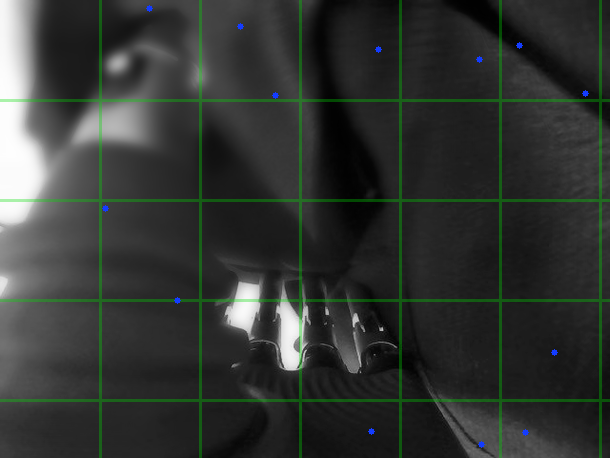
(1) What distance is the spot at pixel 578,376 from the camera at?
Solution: 4.0 inches
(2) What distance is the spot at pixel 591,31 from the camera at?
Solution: 3.2 inches
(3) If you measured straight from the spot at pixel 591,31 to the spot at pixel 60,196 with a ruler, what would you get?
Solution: 5.6 inches
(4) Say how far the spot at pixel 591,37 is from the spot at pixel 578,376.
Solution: 4.2 inches
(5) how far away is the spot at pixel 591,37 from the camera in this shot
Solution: 3.2 inches
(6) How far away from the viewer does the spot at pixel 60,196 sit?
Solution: 2.7 inches
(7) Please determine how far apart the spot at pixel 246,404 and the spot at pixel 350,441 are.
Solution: 1.0 inches
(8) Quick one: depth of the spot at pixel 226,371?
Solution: 2.7 inches
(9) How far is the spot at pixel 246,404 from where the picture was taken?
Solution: 2.7 inches
